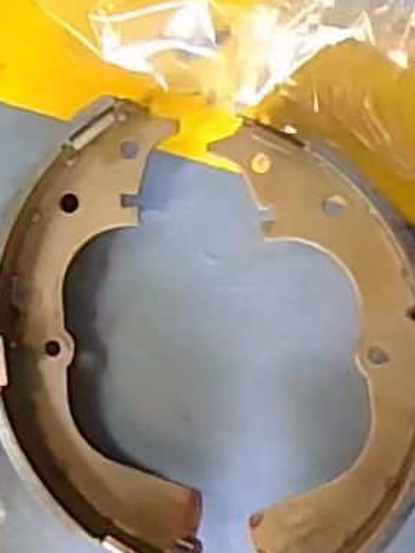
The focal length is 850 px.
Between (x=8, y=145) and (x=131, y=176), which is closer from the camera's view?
(x=131, y=176)

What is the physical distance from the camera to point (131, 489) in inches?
17.75

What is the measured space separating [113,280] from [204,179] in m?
0.076

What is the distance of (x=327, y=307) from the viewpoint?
44.4 cm

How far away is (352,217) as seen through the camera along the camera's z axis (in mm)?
418

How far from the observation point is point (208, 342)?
0.456 metres

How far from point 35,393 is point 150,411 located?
62 mm

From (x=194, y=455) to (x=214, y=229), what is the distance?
123 mm

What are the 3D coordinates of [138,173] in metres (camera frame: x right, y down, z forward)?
(-0.036, -0.053, 0.437)

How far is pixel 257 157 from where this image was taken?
1.383ft

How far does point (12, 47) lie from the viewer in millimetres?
469

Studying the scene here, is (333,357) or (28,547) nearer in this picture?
(333,357)

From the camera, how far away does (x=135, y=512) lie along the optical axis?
452 millimetres

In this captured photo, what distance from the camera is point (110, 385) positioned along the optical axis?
0.472 m

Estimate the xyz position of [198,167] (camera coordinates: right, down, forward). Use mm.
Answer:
(-5, -58, 453)

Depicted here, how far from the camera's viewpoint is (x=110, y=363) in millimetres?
472

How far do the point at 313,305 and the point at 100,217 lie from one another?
0.395 ft

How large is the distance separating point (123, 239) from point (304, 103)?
0.124 meters

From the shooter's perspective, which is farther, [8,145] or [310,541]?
[8,145]

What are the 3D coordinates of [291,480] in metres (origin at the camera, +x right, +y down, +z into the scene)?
(0.045, 0.109, 0.459)

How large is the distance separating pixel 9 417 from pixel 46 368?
0.106ft
